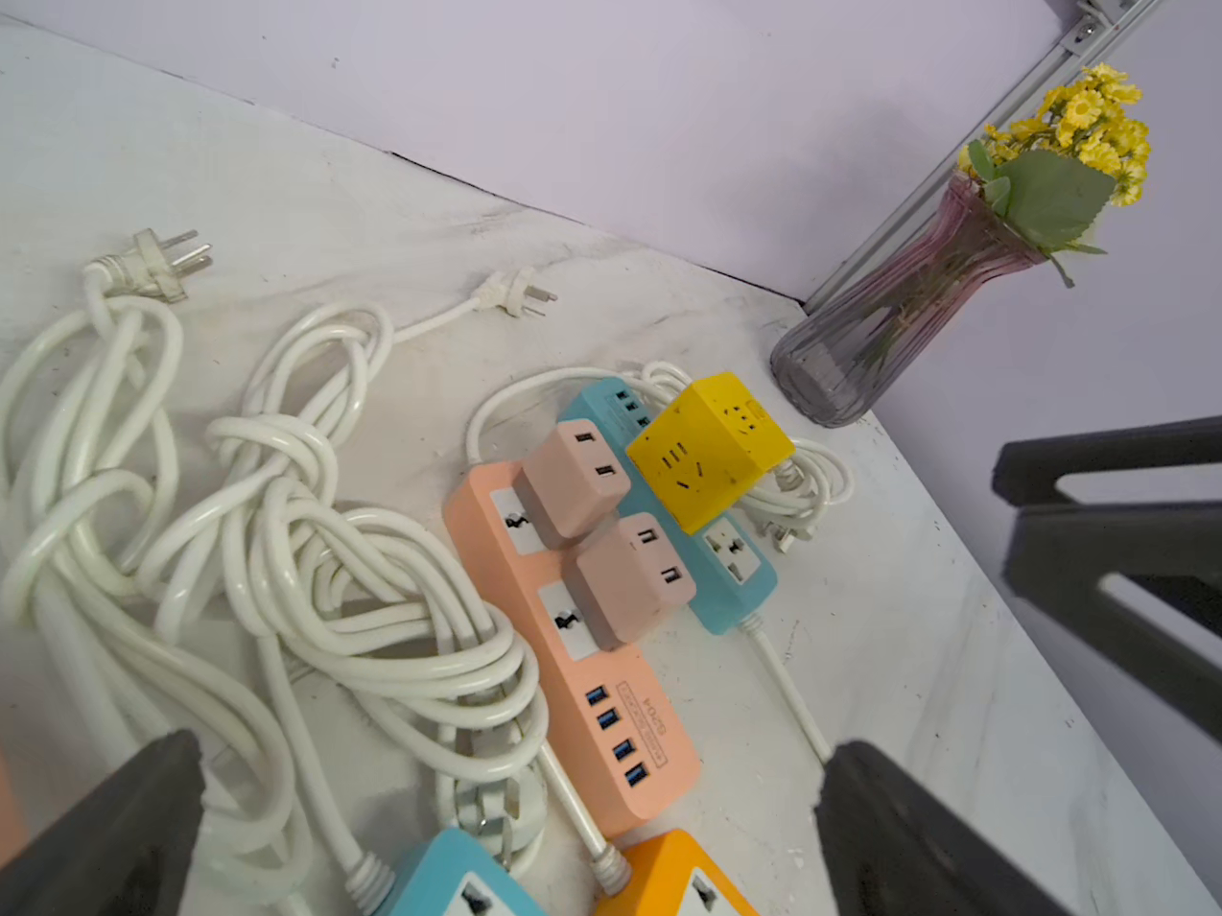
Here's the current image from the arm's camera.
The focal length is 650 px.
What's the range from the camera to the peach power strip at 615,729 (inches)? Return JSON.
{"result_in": 10.8}
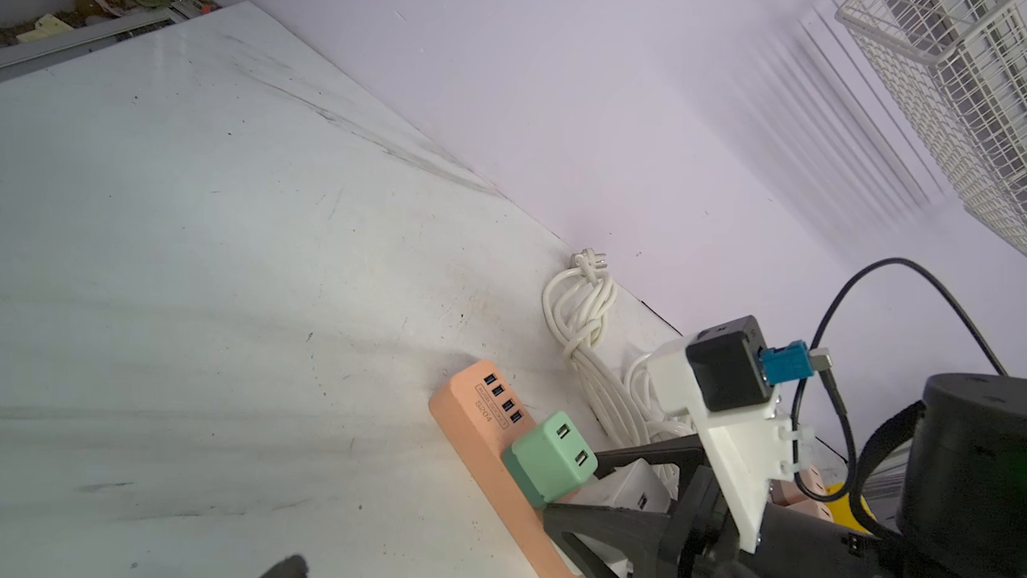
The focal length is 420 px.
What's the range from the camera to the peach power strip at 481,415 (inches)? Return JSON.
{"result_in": 11.0}
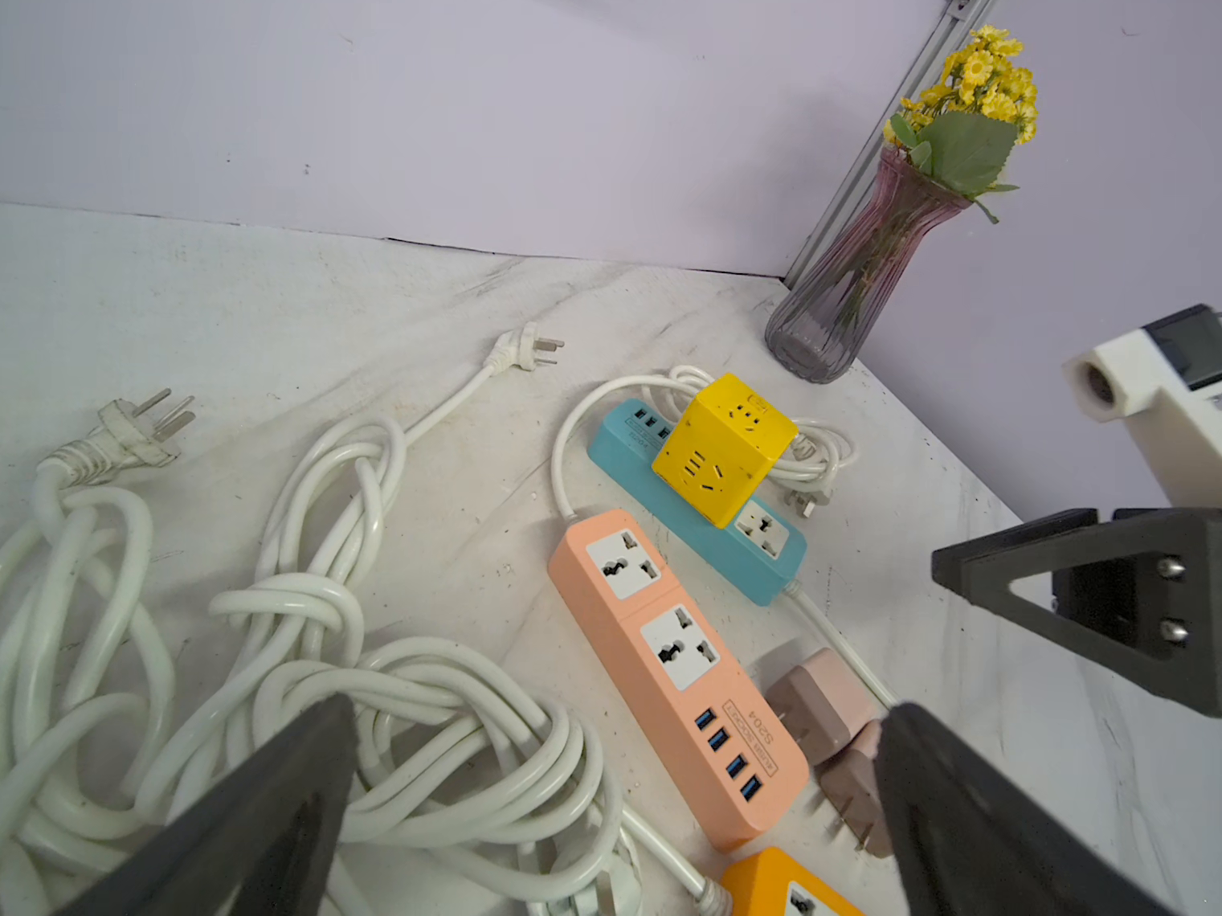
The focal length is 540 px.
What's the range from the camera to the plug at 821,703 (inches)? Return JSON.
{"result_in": 11.4}
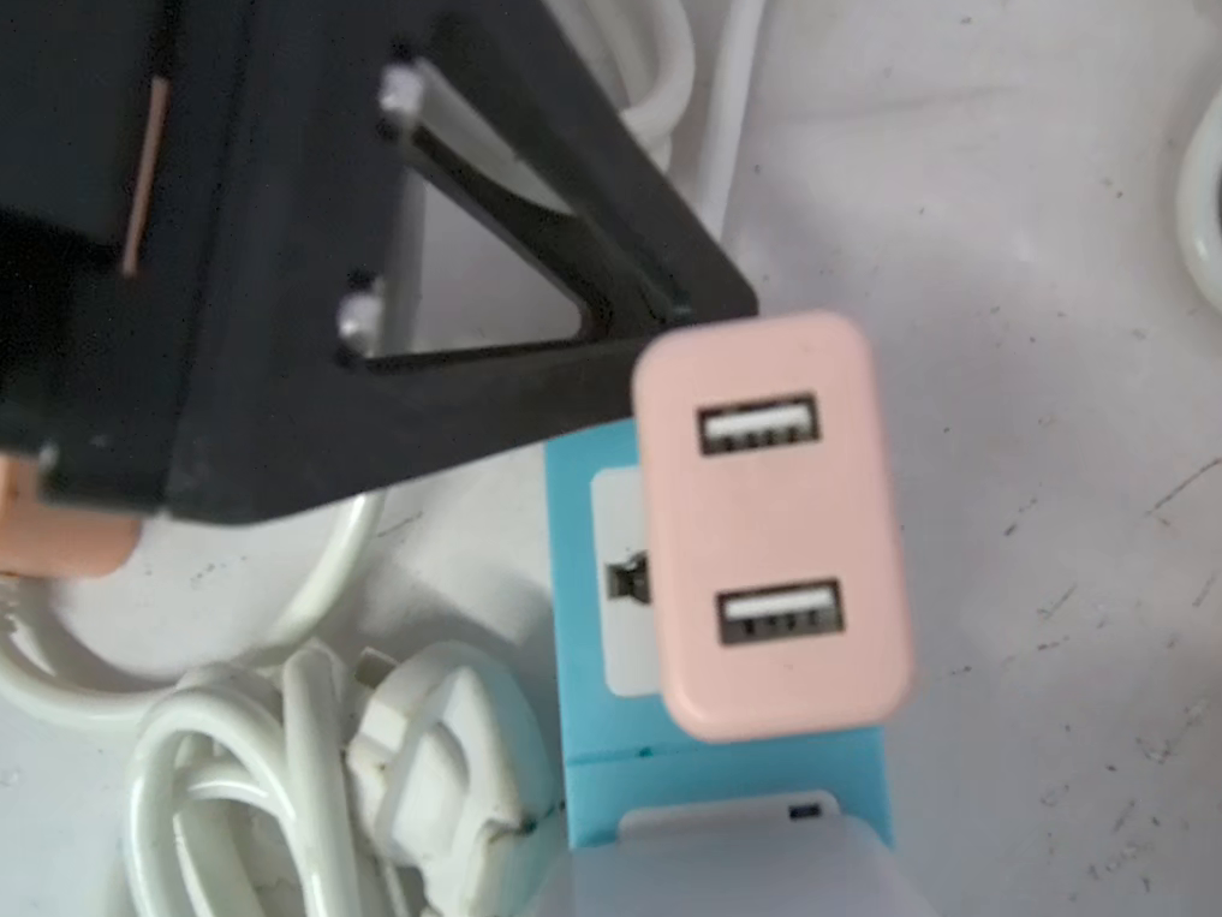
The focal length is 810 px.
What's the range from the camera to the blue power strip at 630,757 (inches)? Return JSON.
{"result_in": 4.6}
